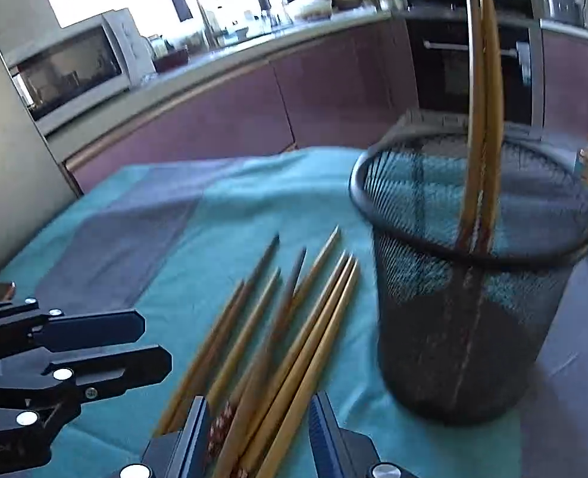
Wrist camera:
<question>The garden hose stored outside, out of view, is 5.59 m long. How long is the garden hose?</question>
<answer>5.59 m</answer>
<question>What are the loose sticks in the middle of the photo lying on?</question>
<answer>The striped tablecloth</answer>
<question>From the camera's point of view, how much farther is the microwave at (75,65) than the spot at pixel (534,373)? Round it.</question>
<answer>59cm</answer>
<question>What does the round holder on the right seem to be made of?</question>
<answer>Black metal mesh</answer>
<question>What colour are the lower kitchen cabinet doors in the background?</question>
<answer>Purple</answer>
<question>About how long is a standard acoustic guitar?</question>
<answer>A standard acoustic guitar is about one metre long.</answer>
